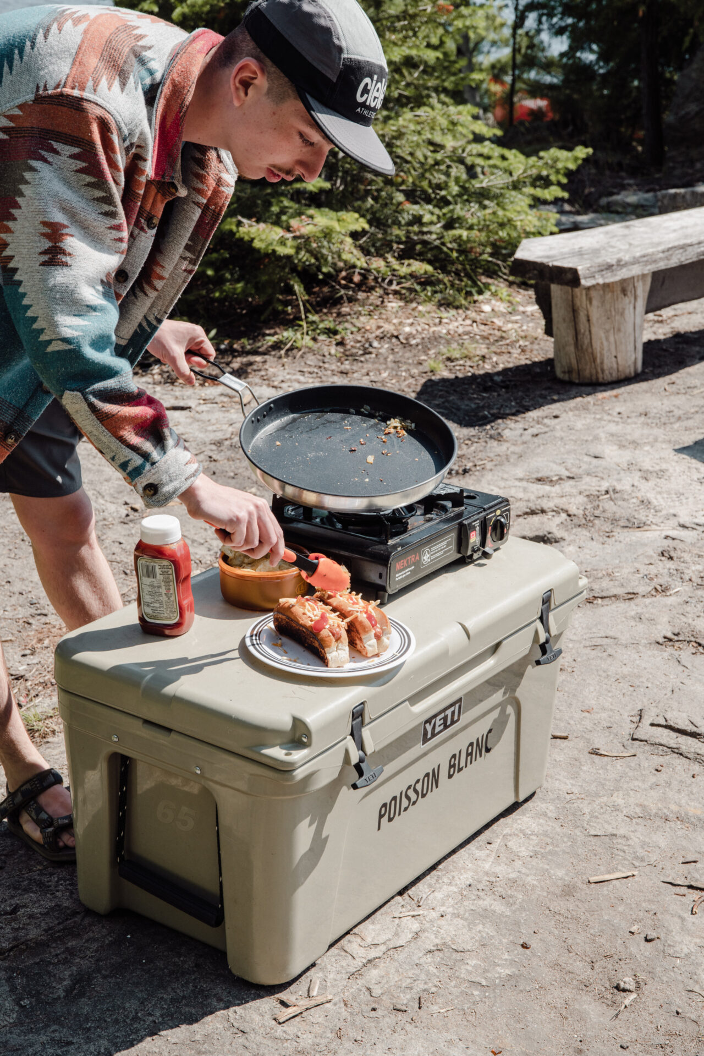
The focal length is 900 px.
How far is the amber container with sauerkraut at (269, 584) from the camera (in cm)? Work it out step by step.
Endpoints: (219, 574), (308, 591)
Real size: about 19.2 cm
Size in the image = sqrt((308 - 219)^2 + (591 - 574)^2) = 91 px
Depth = focal length * real size / size in the image = 900 * 19.2 / 91 = 189.9 cm
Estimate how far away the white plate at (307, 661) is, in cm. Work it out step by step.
Endpoints: (245, 644), (414, 649)
Real size: about 32.6 cm
Size in the image = sqrt((414 - 245)^2 + (649 - 644)^2) = 169 px
Depth = focal length * real size / size in the image = 900 * 32.6 / 169 = 173.6 cm
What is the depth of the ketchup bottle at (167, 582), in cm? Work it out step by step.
Endpoints: (160, 514), (168, 636)
Real size: about 24.0 cm
Size in the image = sqrt((168 - 160)^2 + (636 - 514)^2) = 122 px
Depth = focal length * real size / size in the image = 900 * 24.0 / 122 = 177.0 cm
